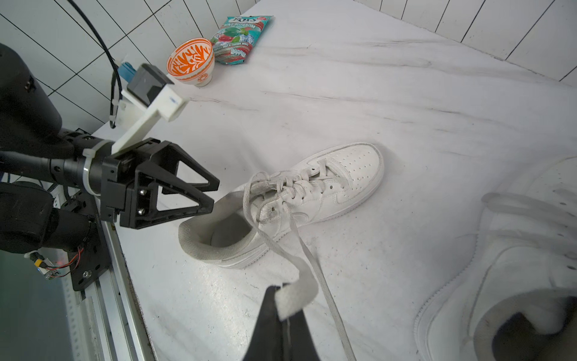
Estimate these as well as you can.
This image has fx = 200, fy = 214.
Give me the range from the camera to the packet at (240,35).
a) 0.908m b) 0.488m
b

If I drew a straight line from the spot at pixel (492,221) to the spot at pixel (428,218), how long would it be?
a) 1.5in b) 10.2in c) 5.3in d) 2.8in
d

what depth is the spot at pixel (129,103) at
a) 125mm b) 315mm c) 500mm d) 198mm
d

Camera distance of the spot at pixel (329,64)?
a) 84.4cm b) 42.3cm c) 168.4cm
b

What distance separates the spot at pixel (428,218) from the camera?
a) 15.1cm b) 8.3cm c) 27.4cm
c

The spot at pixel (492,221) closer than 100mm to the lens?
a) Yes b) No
b

